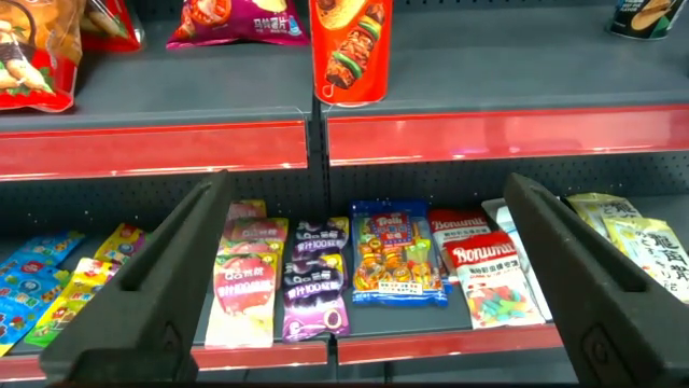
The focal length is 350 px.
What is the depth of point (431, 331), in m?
0.58
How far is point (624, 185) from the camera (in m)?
0.81
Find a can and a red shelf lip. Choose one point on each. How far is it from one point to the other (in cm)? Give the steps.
Can: at (350, 22), depth ≈ 25.5 cm
Red shelf lip: at (577, 130), depth ≈ 29.7 cm
Difference in the image plane ≈ 20.6 cm
Depth difference = 29.7 − 25.5 = 4.2 cm
Total distance = √(difference in the image plane² + depth difference²) = √(20.6² + 4.2²) = 21.0 cm
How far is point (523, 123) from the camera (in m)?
0.29
